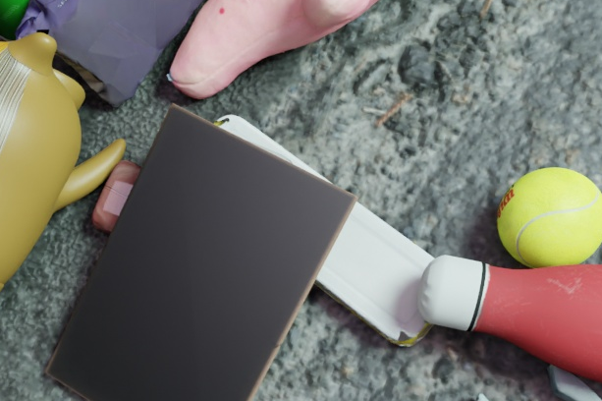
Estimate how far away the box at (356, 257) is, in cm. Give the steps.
Endpoints: (215, 124), (422, 275)
Physical size ≈ 17.6 cm
Size in the image = √((422 − 215)² + (275 − 124)²) = 256 px
Focal length ≈ 900 px
Depth = focal length × physical size / size in the image = 900 × 17.6 / 256 = 61.9 cm
